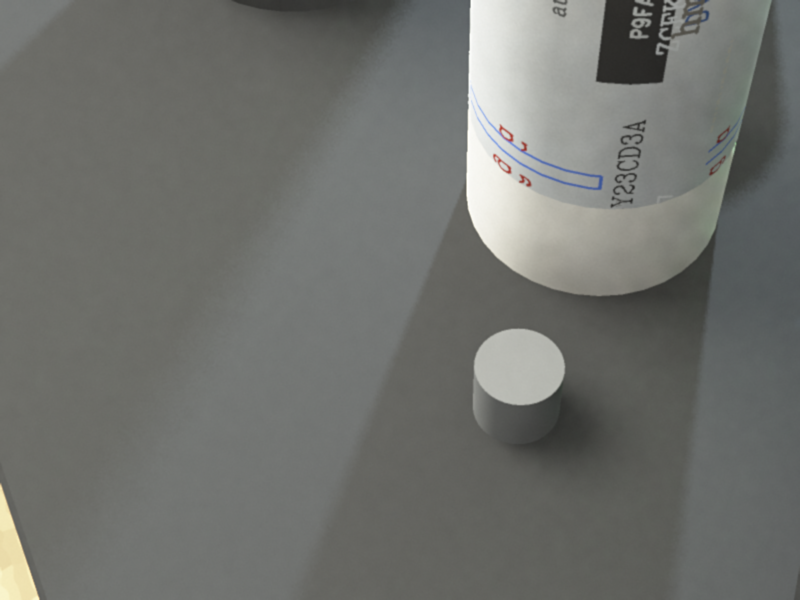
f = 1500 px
(1) Estimate the true distance between the spot at pixel 485,204 and the cylinder at pixel 517,386. Report lengths in cm.
Solution: roughly 6.3 cm
(2) Could you estimate how far the cylinder at pixel 517,386 is from the camera? Report lengths in cm.
Solution: roughly 39.1 cm
(3) I want to know how far the spot at pixel 488,349 is from the camera. Report lengths in cm.
Solution: roughly 39.7 cm
(4) Please tell me the depth of the spot at pixel 531,241 as seen from the camera. Report lengths in cm.
Solution: roughly 42.1 cm
